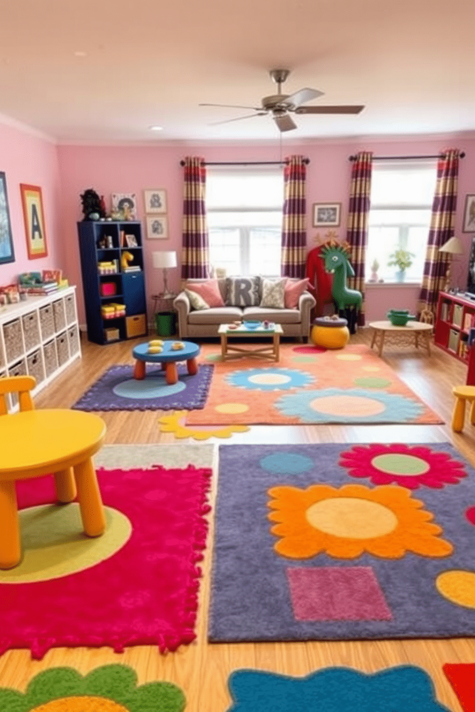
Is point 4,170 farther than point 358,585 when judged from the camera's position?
Yes

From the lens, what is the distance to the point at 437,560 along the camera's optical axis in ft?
7.48

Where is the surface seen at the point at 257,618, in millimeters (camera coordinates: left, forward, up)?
(-78, 1969, -1035)

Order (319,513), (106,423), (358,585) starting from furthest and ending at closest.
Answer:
(106,423) → (319,513) → (358,585)

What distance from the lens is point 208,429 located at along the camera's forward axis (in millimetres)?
3764

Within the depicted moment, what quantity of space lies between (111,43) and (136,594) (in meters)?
3.14

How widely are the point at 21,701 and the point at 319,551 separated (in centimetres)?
132

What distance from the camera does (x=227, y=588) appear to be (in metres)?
2.13

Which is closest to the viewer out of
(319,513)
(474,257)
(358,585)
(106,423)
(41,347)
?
(358,585)

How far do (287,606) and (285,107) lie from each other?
339 centimetres

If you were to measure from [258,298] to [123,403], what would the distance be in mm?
3021

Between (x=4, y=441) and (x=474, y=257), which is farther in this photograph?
(x=474, y=257)

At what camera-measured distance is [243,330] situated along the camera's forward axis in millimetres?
5570

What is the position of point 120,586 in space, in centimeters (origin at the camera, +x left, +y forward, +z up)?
(50, 214, -98)

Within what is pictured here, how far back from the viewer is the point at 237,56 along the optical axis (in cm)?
340

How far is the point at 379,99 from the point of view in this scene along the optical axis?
184 inches

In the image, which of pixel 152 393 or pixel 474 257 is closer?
pixel 152 393

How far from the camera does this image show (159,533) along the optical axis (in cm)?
250

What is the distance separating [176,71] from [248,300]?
3.42 meters

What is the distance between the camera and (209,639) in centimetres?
189

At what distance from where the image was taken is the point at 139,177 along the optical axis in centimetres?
684

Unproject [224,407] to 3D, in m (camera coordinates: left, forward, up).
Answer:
(0.11, 4.20, -0.43)

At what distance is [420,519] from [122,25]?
3172mm
